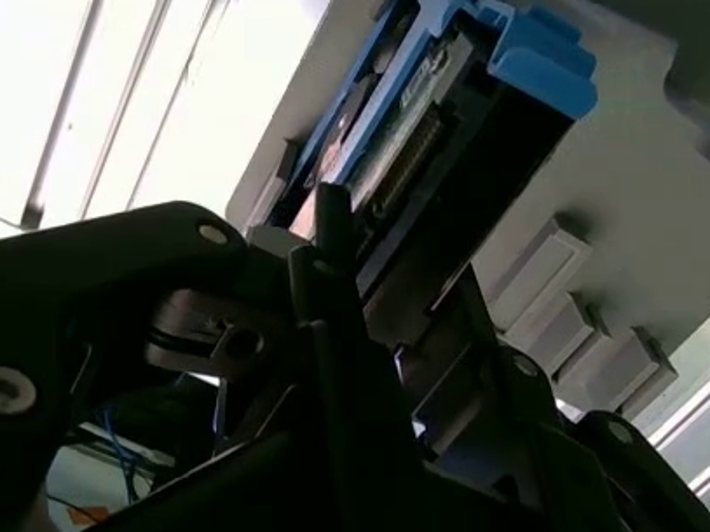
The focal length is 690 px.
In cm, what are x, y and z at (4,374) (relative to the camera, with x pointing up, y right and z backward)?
(-1.1, -3.7, -7.0)

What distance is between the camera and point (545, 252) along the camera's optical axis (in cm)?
28.7

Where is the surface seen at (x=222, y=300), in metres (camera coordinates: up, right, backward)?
(-0.006, -0.021, -0.110)

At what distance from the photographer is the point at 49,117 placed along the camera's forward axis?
283 mm

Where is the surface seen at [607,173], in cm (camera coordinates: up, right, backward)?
(3.6, 10.0, -27.9)

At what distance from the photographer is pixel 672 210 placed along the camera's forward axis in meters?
0.286

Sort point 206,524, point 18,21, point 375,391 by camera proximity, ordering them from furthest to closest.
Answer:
point 18,21
point 375,391
point 206,524

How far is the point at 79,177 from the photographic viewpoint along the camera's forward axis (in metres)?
0.295

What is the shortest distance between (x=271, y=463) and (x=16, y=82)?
0.829 ft

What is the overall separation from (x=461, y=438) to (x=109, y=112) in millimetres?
221

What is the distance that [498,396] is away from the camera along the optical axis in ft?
0.378

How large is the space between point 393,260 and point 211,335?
0.045m

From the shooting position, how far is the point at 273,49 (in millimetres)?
268

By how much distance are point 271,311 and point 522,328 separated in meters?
0.211

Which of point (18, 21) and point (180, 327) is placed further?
point (18, 21)

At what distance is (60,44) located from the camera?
10.59 inches

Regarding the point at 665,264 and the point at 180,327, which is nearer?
the point at 180,327

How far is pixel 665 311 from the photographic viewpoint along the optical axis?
308mm

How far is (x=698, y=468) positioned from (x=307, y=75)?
0.278 meters

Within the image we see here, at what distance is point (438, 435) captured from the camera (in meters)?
0.127

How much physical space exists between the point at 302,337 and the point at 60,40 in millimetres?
224

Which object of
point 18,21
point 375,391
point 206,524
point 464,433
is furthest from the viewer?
point 18,21

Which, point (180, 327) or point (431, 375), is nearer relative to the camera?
point (180, 327)
